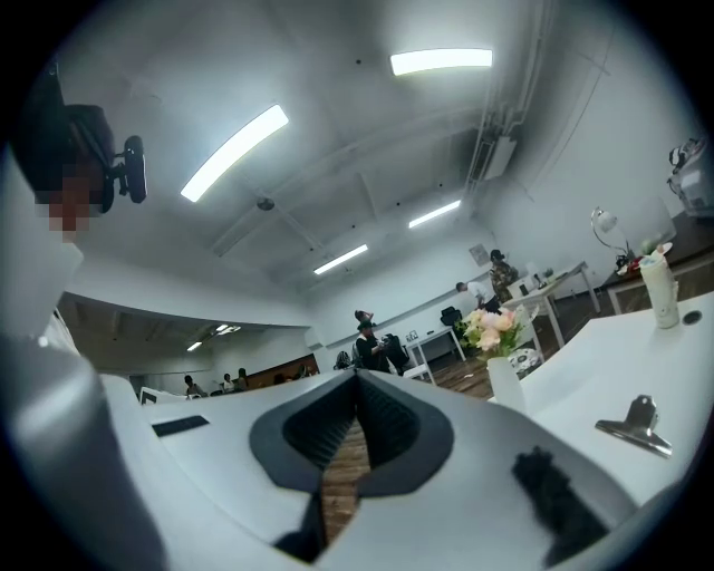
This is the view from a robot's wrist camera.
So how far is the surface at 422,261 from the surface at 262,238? 375 cm
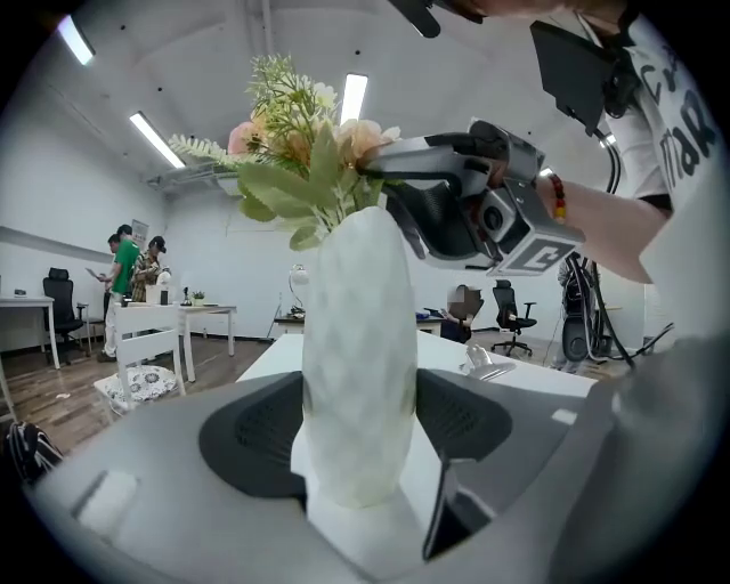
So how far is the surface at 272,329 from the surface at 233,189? 275 cm
